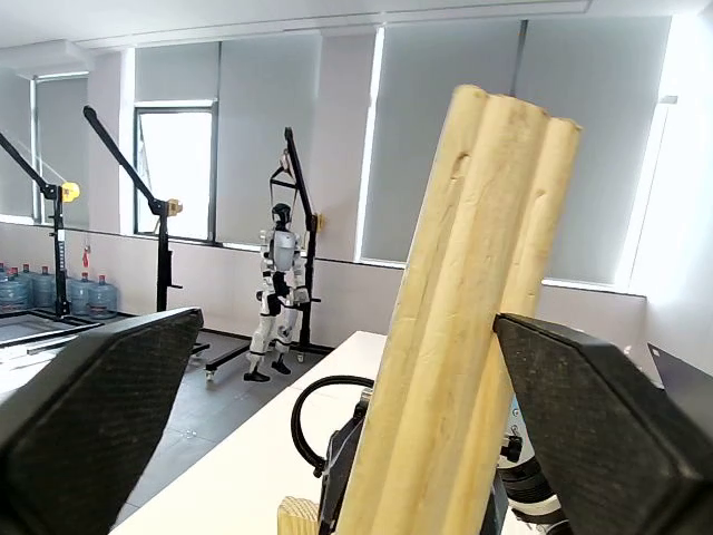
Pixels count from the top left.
(1) Compute the depth of the surface at column 453, row 446 in camera coordinates. Give it in m. Use a full sentence.
Solution: The camera sees the surface at column 453, row 446 at a depth of 0.105 metres.
(2) How far away from the viewer does the wooden leg at column 479, row 290 sit in m? Use a full sentence.
Solution: From the lens, the wooden leg at column 479, row 290 is about 0.095 metres away.
(3) Is the surface at column 135, row 359 nearer to the point the photo was taken from than the surface at column 439, row 344?
Solution: yes
(4) Estimate how far from the lens the surface at column 458, row 175 is. Give it in m. Use a full sentence.
Solution: The surface at column 458, row 175 has a depth from the camera of 0.100 metres.
(5) As seen in the photo, which lies farther from the camera: the surface at column 468, row 264 or the surface at column 565, row 428? Use a full sentence.
Solution: Of the pair the surface at column 468, row 264 and the surface at column 565, row 428, the one farther out is the surface at column 468, row 264.
(6) the depth at the surface at column 501, row 404 in m? Use a full sentence.
Solution: The camera depth at the surface at column 501, row 404 is 0.105 metres.
(7) What is the direct line distance between the surface at column 453, row 446 and the wooden leg at column 479, row 290 in m? Use a full sentence.
Solution: The surface at column 453, row 446 and the wooden leg at column 479, row 290 are 0.049 metres apart.
